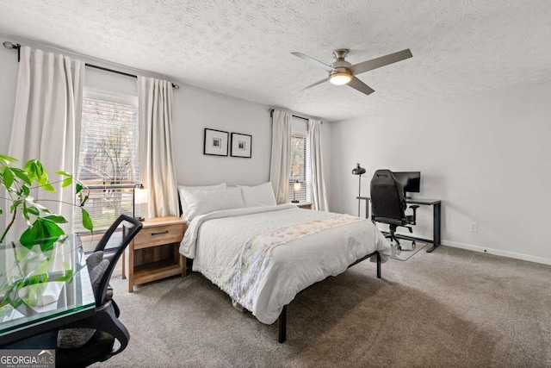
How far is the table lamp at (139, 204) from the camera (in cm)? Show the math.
Opposite edges: (140, 184), (140, 220)
Actual size ≈ 39.0 cm
Size in the image = 220 - 184 = 36 px
Focal length ≈ 240 px
Distance = focal length · actual size / size in the image = 240 · 39.0 / 36 = 260.0 cm
